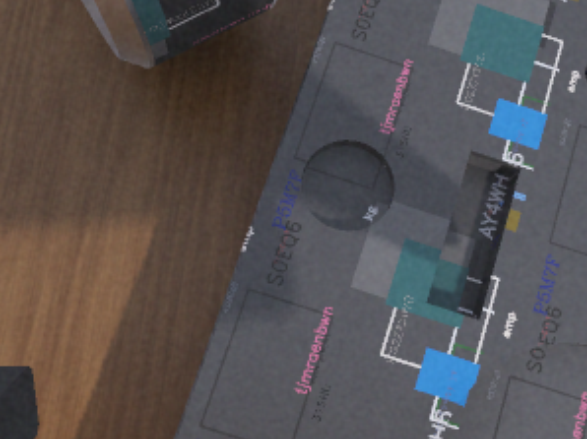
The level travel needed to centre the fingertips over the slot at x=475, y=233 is 4.2 centimetres.
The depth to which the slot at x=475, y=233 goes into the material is 0.7 centimetres.
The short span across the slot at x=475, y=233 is 1.0 centimetres.
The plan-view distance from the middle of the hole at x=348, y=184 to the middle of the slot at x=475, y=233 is 2.5 centimetres.
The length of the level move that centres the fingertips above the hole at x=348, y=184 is 3.9 centimetres.
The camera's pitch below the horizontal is 78°.
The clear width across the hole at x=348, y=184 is 1.8 centimetres.
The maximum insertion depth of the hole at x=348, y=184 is 0.4 centimetres.
